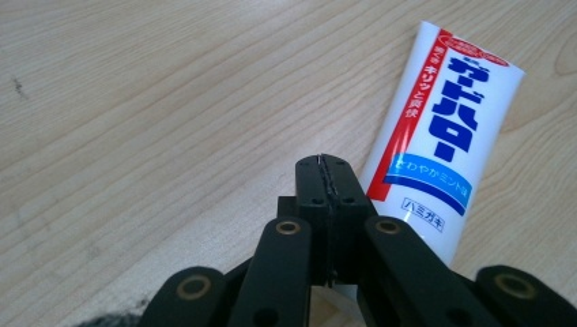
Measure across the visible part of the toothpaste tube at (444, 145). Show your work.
Physical span ~ 4.6 cm
Endpoints: (385, 122), (485, 162)
Apparent span = sqrt((485 - 385)**2 + (162 - 122)**2) = 108 px
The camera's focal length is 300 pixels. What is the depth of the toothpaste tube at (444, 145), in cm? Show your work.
Distance = focal length * physical span / apparent span = 300 * 4.6 / 108 = 12.8 cm
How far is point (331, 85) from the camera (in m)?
0.16
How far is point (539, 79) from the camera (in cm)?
16.1
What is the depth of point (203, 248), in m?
0.12
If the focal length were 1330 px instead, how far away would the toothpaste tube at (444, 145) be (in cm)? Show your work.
Distance = focal length * physical span / apparent span = 1330 * 4.6 / 108 = 56.6 cm
